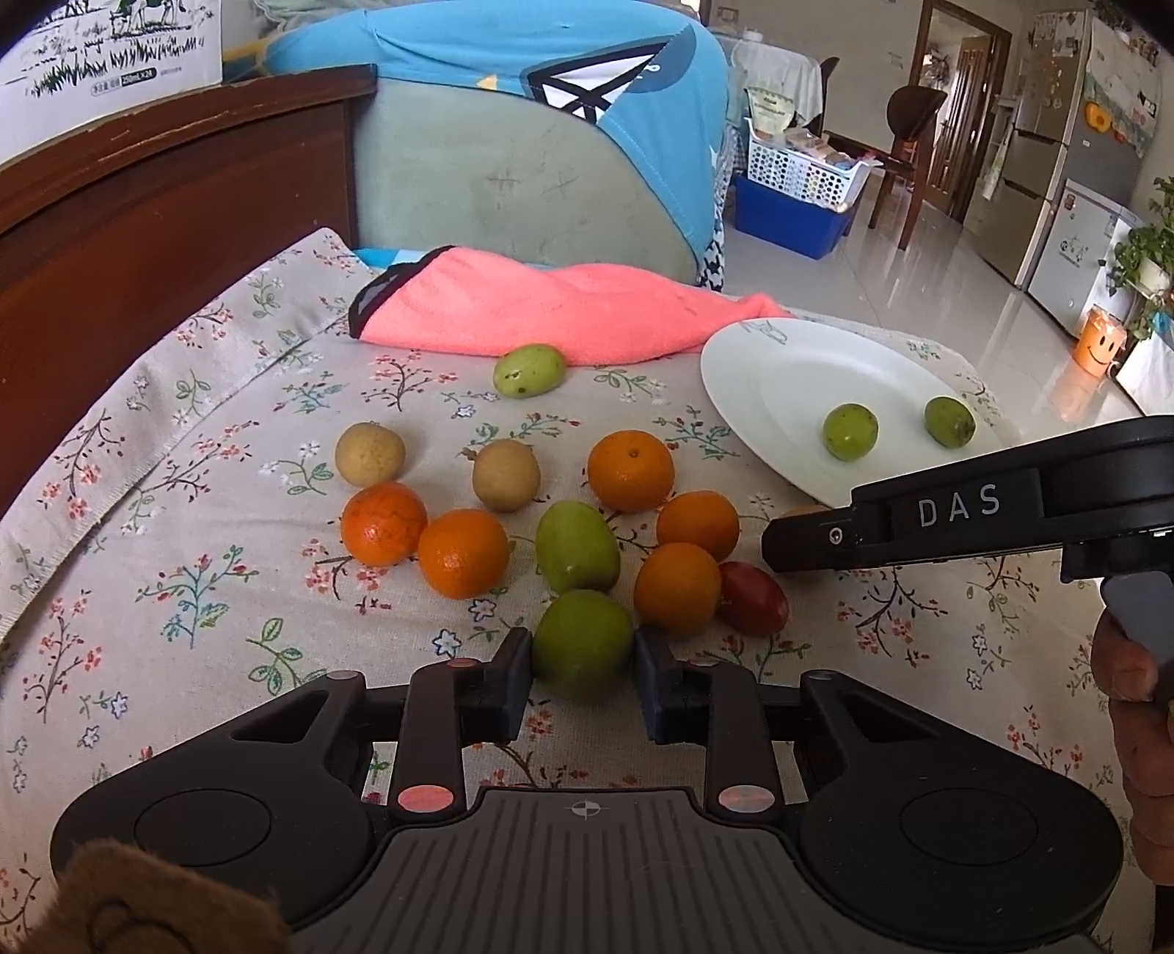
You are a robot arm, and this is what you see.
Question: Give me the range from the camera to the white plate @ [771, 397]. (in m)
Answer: The depth is 0.29 m.

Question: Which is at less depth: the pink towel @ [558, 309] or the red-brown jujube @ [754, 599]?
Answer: The red-brown jujube, it seems.

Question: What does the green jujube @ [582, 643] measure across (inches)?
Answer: The green jujube @ [582, 643]: about 1 in.

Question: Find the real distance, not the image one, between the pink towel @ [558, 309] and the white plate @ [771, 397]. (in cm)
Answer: I'd say 13 cm.

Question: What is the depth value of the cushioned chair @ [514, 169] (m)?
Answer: It's roughly 0.39 m from the lens.

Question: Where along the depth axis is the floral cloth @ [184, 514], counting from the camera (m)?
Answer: It's roughly 0.20 m from the lens.

